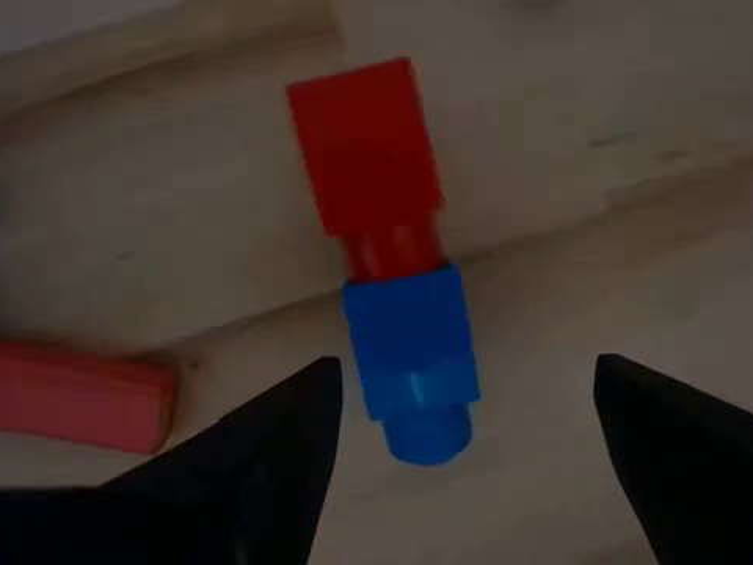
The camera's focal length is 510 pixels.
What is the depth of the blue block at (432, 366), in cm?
13.6
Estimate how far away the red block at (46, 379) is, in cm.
14.8
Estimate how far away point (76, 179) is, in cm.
15.0
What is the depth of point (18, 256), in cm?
15.3
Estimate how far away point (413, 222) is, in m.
0.132
